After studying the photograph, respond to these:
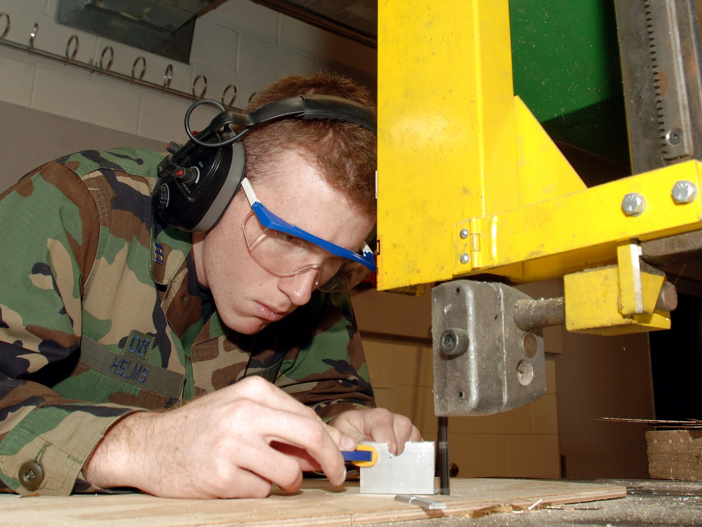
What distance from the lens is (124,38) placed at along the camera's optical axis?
2.66 metres

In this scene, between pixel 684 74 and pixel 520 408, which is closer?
pixel 684 74

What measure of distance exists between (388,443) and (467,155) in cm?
53

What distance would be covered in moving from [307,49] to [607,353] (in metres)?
2.85

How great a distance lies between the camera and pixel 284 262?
1347mm

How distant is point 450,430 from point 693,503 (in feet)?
7.36

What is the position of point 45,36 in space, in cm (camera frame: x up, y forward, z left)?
(95, 250, 129)

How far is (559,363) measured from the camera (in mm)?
3763

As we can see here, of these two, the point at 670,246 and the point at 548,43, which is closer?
the point at 670,246

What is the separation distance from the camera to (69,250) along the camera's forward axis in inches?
45.6

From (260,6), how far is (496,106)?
2.74 metres

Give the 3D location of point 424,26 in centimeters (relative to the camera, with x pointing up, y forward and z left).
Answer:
(36, 88, -11)

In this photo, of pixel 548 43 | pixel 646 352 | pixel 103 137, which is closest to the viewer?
pixel 548 43

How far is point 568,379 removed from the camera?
12.4ft

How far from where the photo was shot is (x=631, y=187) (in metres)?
0.64

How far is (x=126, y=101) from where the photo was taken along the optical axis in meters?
2.66

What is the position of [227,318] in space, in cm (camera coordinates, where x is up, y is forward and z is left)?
(-13, 143, 30)

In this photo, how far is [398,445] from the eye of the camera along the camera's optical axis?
125cm

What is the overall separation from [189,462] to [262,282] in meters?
0.59

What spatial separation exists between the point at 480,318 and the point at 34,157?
7.25 feet

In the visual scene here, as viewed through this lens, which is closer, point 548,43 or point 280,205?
point 548,43

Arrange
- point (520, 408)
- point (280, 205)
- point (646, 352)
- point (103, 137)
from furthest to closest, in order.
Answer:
point (646, 352) > point (520, 408) > point (103, 137) > point (280, 205)

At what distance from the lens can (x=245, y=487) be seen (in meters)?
0.84
